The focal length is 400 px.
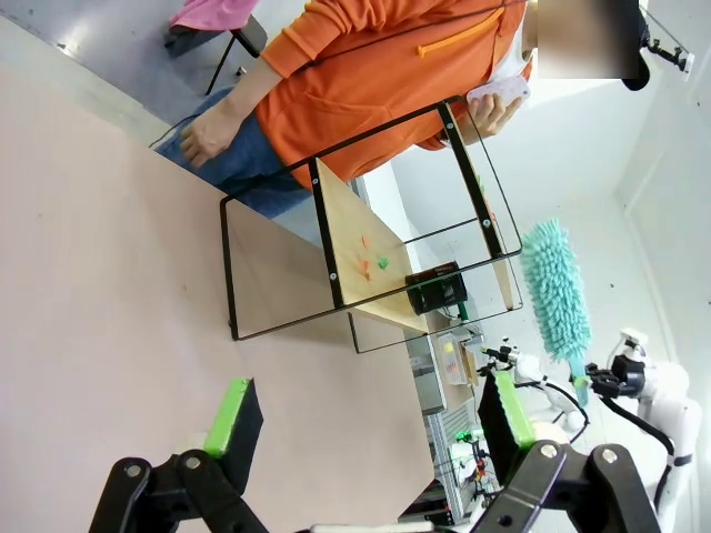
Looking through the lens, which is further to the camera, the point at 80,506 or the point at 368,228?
the point at 368,228

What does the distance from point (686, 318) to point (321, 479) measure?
145.46 inches

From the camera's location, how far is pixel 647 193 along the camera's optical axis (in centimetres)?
318.6

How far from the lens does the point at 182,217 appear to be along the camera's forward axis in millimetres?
492

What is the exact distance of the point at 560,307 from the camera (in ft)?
2.092

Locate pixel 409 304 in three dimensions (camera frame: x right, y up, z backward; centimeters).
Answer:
(8.5, -3.3, -73.4)

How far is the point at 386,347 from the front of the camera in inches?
42.63

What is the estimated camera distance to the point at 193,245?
0.495m

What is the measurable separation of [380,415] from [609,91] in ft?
9.841

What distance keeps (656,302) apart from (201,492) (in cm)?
420.6

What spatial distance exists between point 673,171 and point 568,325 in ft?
10.936

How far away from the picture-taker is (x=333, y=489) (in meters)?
0.603

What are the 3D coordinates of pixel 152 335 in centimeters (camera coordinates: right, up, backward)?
(-22.4, -5.2, -38.4)

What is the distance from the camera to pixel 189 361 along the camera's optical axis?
0.422 meters

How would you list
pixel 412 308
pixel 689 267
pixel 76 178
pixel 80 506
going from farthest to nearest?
pixel 689 267 > pixel 412 308 > pixel 76 178 > pixel 80 506

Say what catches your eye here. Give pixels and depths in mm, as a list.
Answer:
- shelf [356,238]: 536 mm

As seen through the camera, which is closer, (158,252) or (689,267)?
(158,252)

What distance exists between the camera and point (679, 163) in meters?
2.583
